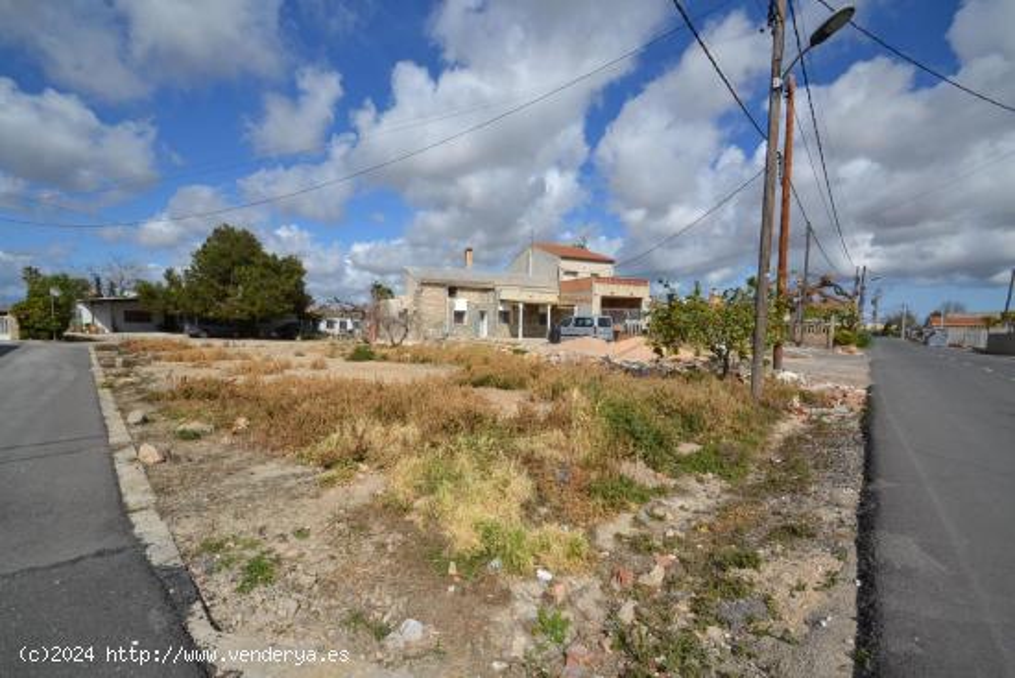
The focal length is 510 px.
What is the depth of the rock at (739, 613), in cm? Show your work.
Endpoints: (716, 618), (767, 609)
Physical size ≈ 33.6 cm
Size in pixels = sqrt((767 - 716)^2 + (618 - 609)^2) = 52 px
Distance from the camera = focal length * physical size / size in pixels = 510 * 33.6 / 52 = 329.5 cm
